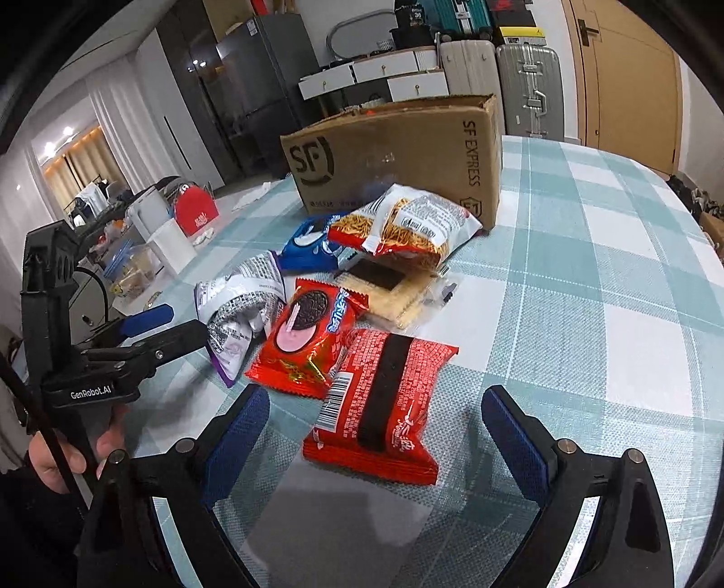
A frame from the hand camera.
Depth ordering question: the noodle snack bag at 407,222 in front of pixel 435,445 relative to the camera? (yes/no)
no
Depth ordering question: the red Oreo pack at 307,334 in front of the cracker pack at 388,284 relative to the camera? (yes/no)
yes
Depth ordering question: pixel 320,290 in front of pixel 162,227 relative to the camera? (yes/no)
yes
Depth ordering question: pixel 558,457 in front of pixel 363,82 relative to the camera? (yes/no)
yes
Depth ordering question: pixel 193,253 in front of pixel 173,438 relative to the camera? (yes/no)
no
